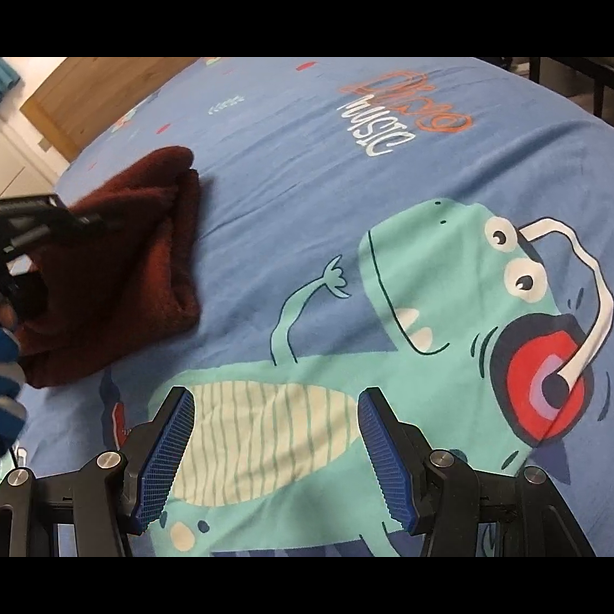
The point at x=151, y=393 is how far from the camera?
Approx. 216 millimetres.

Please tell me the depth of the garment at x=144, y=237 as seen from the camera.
Approx. 261 millimetres.

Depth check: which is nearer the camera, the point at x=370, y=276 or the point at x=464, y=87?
The point at x=370, y=276.

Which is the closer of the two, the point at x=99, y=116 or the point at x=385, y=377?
The point at x=385, y=377.

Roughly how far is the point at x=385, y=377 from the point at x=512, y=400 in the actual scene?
Approx. 66 millimetres.

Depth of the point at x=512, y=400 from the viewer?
Approx. 127 millimetres.

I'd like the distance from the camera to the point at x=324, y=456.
Approx. 153 millimetres.

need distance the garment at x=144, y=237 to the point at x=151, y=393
Approx. 134 millimetres.

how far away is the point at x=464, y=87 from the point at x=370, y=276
Approx. 269 millimetres.

